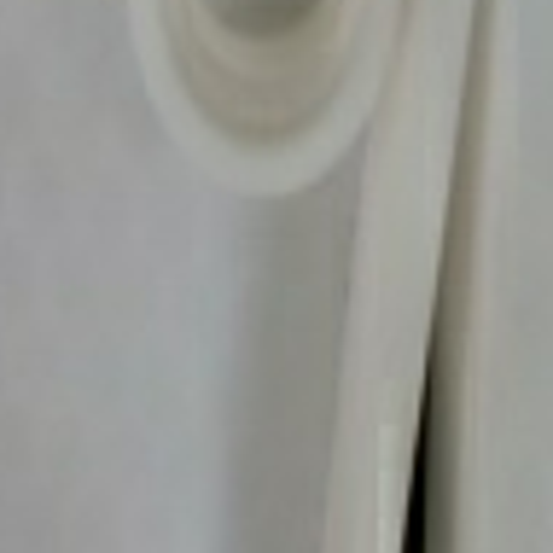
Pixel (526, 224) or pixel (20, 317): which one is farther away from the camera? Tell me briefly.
Pixel (20, 317), by depth.
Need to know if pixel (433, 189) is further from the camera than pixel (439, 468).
no
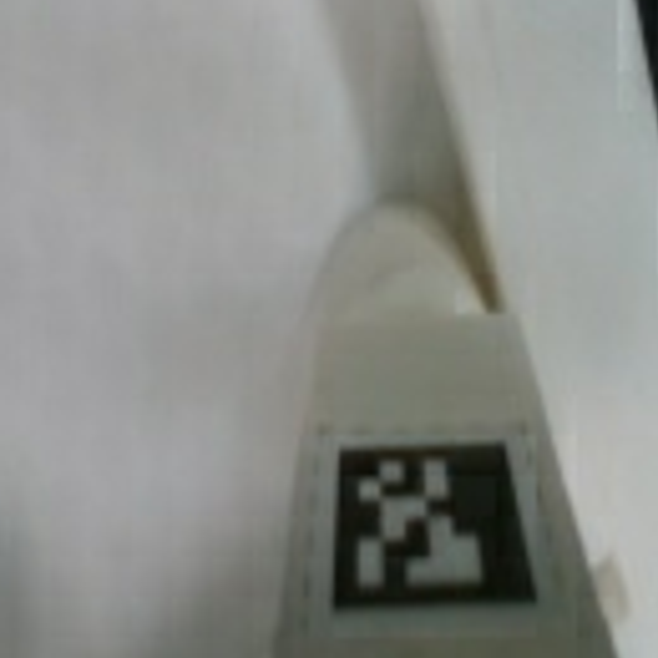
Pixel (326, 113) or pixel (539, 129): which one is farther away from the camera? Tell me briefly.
Pixel (326, 113), by depth.
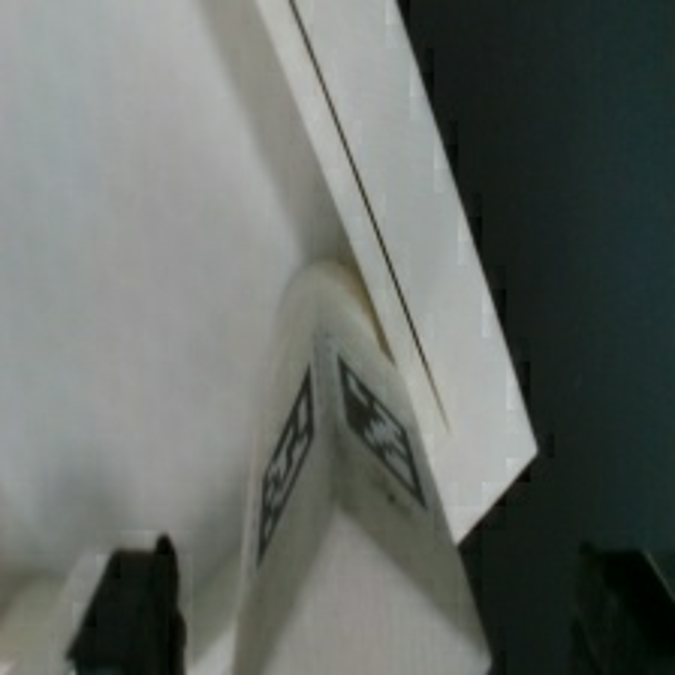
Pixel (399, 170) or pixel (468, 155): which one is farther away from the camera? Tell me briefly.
Pixel (468, 155), by depth.
